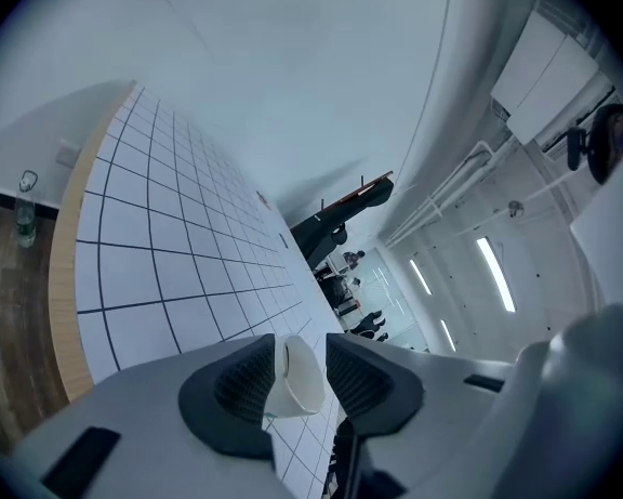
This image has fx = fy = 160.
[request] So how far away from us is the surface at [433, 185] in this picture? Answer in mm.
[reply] 2958 mm
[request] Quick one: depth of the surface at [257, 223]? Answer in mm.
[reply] 572 mm
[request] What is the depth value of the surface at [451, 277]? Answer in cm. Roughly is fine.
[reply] 413 cm
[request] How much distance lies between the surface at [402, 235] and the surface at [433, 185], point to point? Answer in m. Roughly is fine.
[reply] 1.50 m
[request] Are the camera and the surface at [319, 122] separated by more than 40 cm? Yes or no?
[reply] yes
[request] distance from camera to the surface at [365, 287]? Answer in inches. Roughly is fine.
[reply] 196 in
